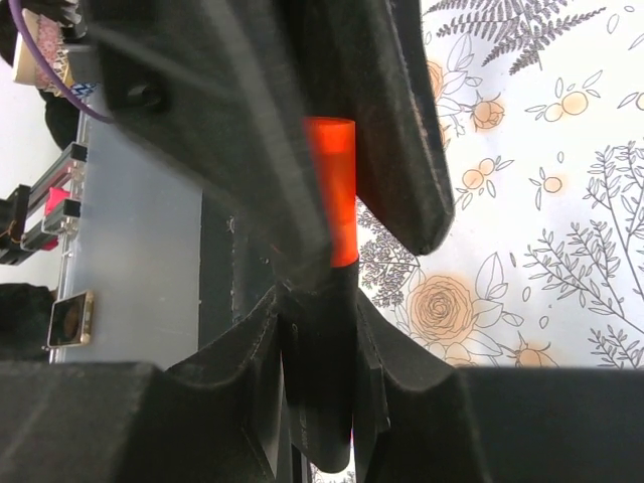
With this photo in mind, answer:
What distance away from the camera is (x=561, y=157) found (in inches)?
7.83

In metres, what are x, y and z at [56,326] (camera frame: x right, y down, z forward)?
(-0.429, 0.130, 0.631)

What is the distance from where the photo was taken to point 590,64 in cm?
19.7

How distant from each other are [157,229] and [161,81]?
411 mm

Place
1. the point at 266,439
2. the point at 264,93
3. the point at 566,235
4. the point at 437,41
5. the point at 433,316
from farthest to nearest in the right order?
the point at 437,41 > the point at 433,316 > the point at 566,235 > the point at 266,439 > the point at 264,93

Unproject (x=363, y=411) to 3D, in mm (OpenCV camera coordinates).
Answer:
(9, 37, 87)

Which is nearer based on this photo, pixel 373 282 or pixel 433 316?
pixel 433 316

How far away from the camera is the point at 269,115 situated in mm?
64

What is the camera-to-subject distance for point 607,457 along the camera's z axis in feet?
0.10

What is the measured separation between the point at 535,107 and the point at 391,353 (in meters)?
0.19

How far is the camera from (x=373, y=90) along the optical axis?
82mm

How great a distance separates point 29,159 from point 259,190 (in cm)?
209.4

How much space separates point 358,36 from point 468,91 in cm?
18.3

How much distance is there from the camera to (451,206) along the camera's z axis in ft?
0.26

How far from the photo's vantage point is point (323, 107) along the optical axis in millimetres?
103

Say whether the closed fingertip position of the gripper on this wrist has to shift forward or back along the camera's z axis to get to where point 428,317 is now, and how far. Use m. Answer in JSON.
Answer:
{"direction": "forward", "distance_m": 0.082}

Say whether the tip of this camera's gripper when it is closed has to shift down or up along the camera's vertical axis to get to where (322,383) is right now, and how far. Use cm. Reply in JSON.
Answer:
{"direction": "down", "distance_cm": 1.9}

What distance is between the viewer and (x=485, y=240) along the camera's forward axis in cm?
21.7

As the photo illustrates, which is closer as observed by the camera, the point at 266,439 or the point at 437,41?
the point at 266,439

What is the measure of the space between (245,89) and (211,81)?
0.02m

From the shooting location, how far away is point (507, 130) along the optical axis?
0.719 feet

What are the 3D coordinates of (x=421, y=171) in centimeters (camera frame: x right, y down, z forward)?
(1.9, -1.5, 7.7)

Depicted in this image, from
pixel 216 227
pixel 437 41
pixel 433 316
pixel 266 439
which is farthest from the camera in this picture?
pixel 216 227

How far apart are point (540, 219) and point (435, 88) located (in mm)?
111

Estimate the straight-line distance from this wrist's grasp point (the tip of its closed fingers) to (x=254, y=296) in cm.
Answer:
19.7

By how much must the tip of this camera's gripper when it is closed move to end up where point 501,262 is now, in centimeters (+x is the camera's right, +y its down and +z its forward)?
(9.7, -1.0, 6.0)

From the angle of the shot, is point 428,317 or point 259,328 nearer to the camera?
point 259,328
